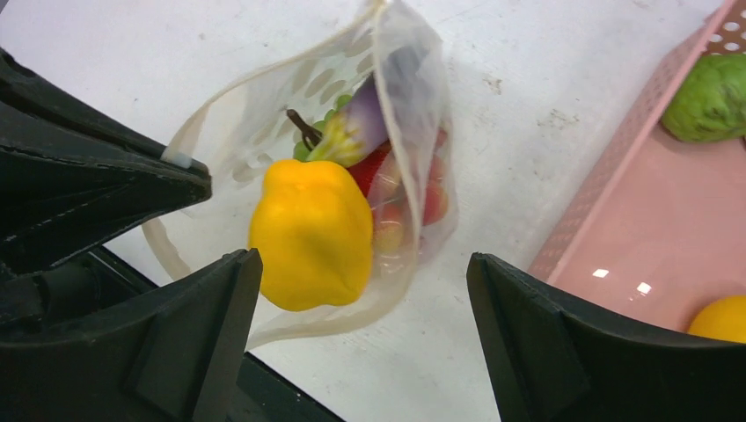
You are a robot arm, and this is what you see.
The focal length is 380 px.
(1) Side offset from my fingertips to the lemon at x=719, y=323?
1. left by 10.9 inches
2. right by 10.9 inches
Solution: 2.
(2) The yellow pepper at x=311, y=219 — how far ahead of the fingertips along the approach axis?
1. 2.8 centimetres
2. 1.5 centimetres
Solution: 1.
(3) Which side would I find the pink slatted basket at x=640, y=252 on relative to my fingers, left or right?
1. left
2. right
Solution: 2.
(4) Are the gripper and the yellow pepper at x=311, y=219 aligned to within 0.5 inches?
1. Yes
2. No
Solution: 2.
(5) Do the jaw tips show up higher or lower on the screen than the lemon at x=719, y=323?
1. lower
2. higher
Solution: 2.
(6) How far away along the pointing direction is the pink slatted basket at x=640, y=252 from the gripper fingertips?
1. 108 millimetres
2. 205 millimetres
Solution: 1.
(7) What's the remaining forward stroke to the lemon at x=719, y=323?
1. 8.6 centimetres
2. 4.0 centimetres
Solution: 2.
